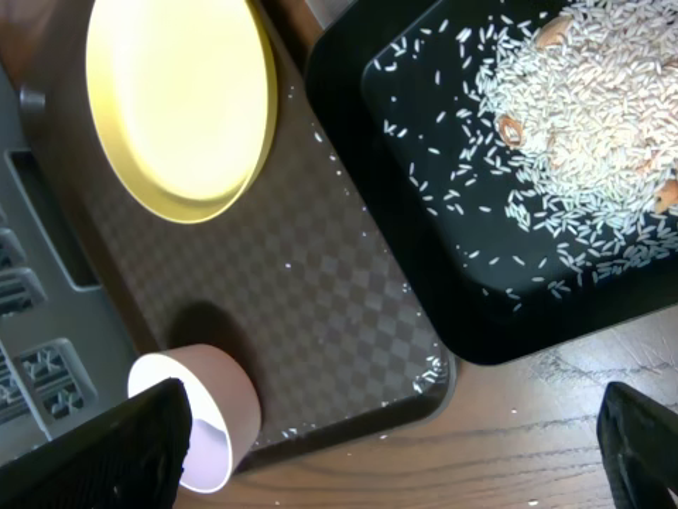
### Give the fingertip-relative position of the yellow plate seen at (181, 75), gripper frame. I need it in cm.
15.0 centimetres left; 5.1 centimetres up; 27.6 centimetres forward

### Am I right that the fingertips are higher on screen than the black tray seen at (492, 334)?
no

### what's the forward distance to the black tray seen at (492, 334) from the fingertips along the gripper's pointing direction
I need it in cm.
roughly 14.0 centimetres

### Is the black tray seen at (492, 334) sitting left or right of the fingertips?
right

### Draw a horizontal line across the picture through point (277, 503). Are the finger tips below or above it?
above

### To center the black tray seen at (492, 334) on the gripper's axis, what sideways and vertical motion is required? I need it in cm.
5.6 centimetres right; 7.5 centimetres down

